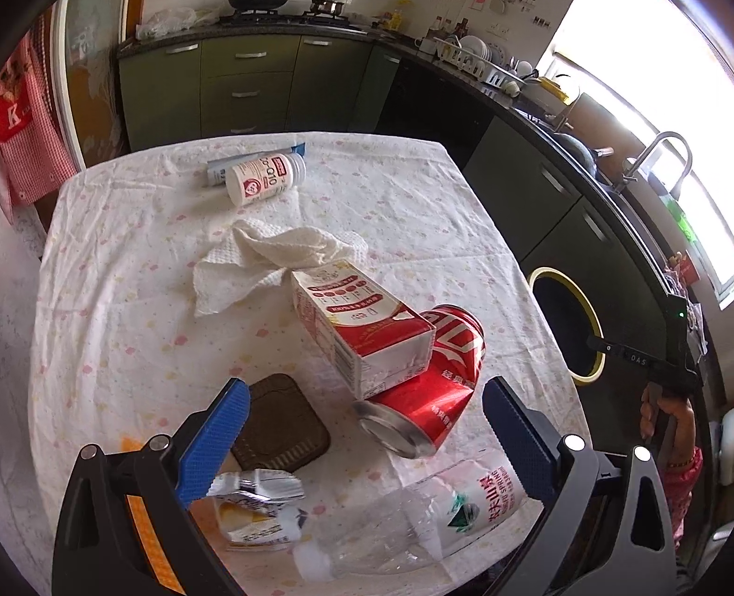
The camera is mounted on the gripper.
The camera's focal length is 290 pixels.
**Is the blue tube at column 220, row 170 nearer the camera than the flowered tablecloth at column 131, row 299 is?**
No.

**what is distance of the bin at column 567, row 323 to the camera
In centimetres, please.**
51 cm.

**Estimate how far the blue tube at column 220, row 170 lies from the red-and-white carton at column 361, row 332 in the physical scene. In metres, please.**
0.27 m.

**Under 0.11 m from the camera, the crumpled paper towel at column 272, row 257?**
No.

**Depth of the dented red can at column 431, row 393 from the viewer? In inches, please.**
7 in.

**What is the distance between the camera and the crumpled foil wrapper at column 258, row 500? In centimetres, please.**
12 cm.

